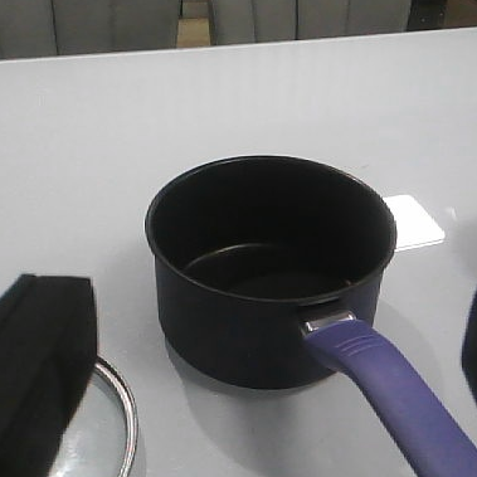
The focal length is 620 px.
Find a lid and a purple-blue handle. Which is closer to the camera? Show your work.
Lid: at (110, 433), depth ~ 37.3 cm
Purple-blue handle: at (404, 409), depth ~ 28.2 cm
Compare the depths: 28.2 < 37.3
Answer: purple-blue handle
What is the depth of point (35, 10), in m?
1.261
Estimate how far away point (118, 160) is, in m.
0.645
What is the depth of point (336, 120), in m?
0.756
